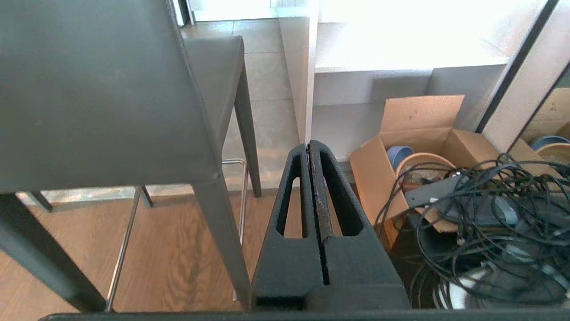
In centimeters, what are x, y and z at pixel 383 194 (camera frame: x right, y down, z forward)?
(26.4, 8.9, 77.6)

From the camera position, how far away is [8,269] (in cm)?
84.7

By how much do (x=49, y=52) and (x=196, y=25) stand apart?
7.546 feet

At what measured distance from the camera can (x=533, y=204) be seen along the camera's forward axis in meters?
0.590

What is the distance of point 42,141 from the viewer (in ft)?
1.024

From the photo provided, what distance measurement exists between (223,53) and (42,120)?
1.208 feet

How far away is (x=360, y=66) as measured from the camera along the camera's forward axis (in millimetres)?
765

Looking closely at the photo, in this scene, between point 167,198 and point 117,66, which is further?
point 167,198

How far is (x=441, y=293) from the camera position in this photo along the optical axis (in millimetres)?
510

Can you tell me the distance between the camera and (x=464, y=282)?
0.503 m

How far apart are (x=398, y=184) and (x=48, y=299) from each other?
1017 mm

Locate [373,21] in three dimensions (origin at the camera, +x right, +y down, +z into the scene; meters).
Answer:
(0.300, -0.485, 0.982)

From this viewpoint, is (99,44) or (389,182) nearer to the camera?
(99,44)

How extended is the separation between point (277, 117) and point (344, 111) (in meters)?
0.335

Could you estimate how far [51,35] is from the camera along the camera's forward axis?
240 millimetres

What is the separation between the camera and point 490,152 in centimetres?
85.8

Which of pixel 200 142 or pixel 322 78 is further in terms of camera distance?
pixel 322 78
